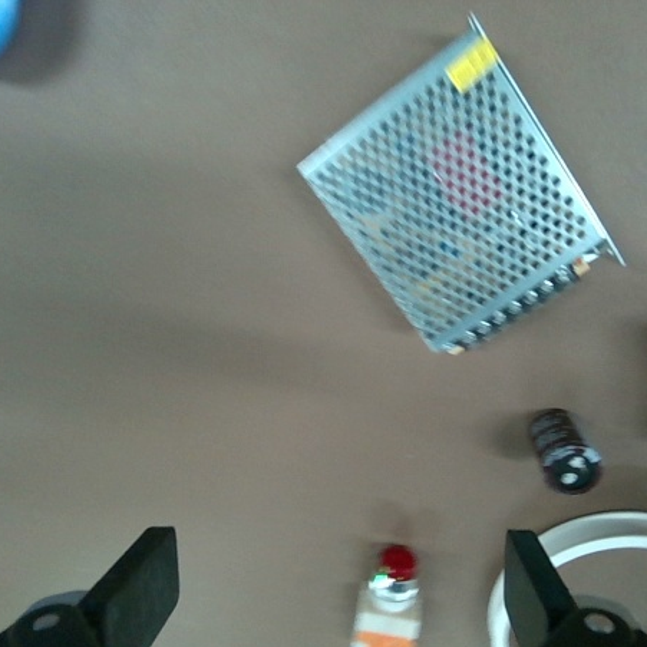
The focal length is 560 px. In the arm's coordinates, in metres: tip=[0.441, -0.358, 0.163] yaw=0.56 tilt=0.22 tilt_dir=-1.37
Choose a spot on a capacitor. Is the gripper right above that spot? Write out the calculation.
Capacitor: at (570, 462)
Where the gripper would land: (380, 375)
Offset right in the image ≈ 0.099 m
Offset up in the image ≈ -0.029 m
Image right, in the arm's axes = (cos(yaw), sin(yaw)) = (cos(0.56), sin(0.56)) = (0.847, 0.531)
Image up, in the arm's axes = (-sin(yaw), cos(yaw)) = (-0.531, 0.847)
Move = offset right · image right + offset up · image up = 0.099 · (0.847, 0.531) + (-0.029) · (-0.531, 0.847) = (0.099, 0.028) m
Goal = tip + move = (0.441, -0.358) + (0.099, 0.028) = (0.540, -0.330) m
Length of the move = √(0.099² + 0.028²) = 0.103 m
Lined up (within 0.02 m)? 0.103 ≥ 0.02, so no
